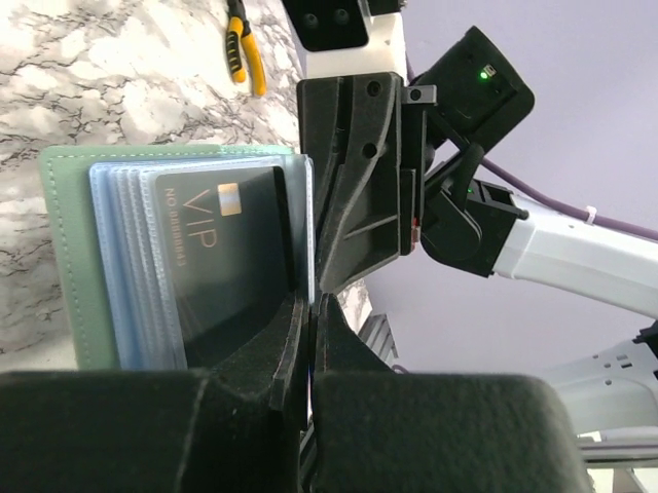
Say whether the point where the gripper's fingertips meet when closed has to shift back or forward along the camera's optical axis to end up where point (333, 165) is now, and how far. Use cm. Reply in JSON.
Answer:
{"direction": "forward", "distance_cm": 6.1}

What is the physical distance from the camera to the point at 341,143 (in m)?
0.217

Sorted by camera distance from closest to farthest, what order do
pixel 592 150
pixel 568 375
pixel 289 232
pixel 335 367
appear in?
pixel 335 367, pixel 289 232, pixel 568 375, pixel 592 150

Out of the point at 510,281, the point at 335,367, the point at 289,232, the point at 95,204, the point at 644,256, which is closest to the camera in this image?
the point at 335,367

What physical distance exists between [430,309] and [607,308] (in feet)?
0.916

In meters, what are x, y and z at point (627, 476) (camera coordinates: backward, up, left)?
(-0.725, -0.408, -0.536)

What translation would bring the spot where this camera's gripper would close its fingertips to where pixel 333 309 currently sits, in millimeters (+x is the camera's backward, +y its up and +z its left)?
(29, 2, -7)

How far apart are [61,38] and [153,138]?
8.2 centimetres

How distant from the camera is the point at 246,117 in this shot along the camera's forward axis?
454 mm

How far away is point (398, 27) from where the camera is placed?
0.222 metres

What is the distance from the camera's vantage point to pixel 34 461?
0.030m

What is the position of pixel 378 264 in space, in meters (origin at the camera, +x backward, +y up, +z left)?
(-0.221, -0.007, -0.025)

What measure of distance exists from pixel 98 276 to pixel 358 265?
0.411ft

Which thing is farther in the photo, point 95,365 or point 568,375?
point 568,375

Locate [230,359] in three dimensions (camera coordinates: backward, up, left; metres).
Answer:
(-0.085, -0.023, 0.021)

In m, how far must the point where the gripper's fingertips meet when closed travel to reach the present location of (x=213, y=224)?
0.046

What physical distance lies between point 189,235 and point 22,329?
0.137 metres

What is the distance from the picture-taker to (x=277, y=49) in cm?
58.1

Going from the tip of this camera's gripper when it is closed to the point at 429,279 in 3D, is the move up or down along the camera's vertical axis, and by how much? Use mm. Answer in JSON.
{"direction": "down", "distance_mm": 31}

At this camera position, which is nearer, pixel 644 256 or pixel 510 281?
pixel 644 256

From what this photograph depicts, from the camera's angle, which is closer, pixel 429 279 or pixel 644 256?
pixel 644 256

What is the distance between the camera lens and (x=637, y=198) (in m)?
0.583

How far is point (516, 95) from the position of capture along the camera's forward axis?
26.2cm

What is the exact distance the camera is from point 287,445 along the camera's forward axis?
0.207ft

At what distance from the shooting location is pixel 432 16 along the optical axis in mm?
602

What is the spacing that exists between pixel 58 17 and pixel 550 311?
0.724 m

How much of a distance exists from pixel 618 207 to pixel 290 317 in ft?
2.157
